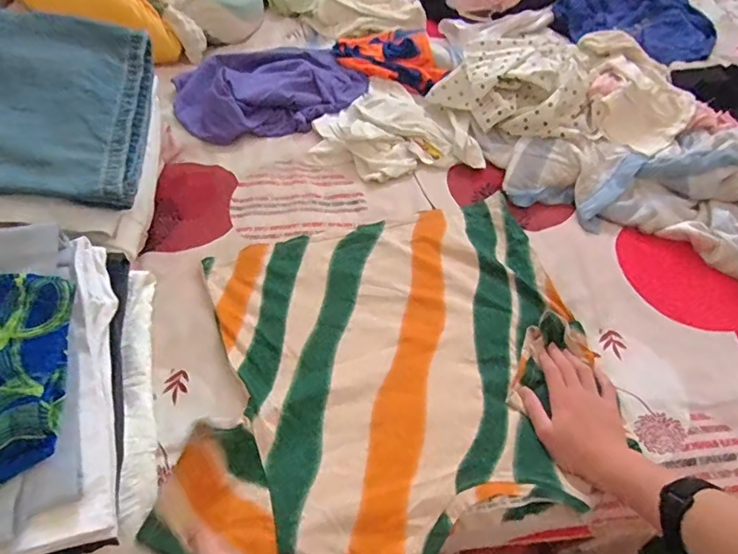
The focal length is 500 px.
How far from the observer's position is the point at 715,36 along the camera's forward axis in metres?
1.22

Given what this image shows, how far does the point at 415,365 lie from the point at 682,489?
30.3cm

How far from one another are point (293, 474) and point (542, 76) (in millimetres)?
808

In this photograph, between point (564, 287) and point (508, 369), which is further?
point (564, 287)

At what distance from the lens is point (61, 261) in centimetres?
55.4

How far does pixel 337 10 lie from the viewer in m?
1.18

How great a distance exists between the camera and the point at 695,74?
1.12 metres

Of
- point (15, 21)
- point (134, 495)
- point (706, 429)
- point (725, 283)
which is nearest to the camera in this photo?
point (134, 495)

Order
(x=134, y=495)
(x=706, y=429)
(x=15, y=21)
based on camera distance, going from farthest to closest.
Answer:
1. (x=15, y=21)
2. (x=706, y=429)
3. (x=134, y=495)

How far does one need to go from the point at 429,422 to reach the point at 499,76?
26.89 inches

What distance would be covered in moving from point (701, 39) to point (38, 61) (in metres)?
1.37

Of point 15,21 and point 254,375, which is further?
point 15,21

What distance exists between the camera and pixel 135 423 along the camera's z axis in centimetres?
56.7

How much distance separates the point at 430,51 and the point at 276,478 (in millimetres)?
916

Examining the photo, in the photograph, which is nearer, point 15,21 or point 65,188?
point 65,188

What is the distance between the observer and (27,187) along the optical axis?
0.61 metres

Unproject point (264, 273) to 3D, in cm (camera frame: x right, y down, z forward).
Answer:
(-15.3, -0.4, 73.2)

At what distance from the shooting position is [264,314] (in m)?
0.69

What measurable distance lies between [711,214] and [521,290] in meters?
0.36

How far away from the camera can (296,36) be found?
1203 mm

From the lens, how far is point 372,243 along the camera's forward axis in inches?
30.85

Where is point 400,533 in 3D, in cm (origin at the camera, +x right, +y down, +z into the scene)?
(3.2, 26.7, 52.3)

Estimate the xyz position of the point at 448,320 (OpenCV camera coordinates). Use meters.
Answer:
(0.109, 0.059, 0.689)
